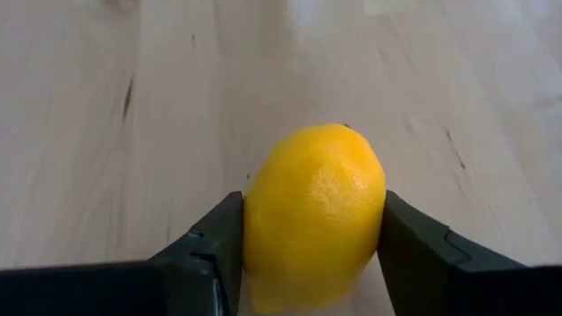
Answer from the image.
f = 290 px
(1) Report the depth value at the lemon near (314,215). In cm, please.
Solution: ~7.9 centimeters
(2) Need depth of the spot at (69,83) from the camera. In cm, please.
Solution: ~15.8 centimeters
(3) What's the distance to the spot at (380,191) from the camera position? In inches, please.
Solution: ~3.5 inches
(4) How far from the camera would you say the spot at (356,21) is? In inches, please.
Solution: ~6.5 inches
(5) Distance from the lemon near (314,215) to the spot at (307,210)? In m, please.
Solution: ~0.002 meters
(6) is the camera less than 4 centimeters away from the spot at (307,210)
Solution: no
